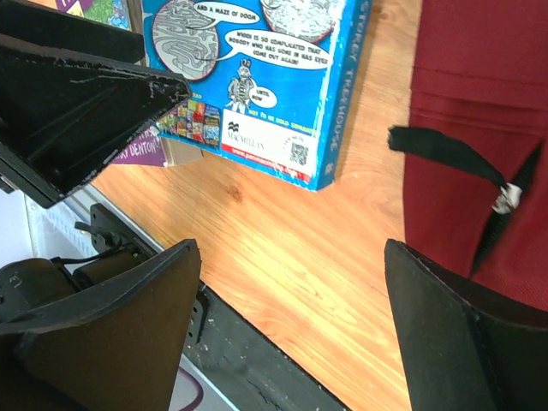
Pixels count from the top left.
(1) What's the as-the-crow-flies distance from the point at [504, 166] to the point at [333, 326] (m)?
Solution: 0.176
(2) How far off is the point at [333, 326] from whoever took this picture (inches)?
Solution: 10.9
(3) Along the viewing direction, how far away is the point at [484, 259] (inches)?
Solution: 6.1
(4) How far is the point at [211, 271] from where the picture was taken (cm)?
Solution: 35.2
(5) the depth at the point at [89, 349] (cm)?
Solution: 7.2
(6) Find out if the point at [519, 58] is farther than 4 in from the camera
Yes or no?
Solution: Yes
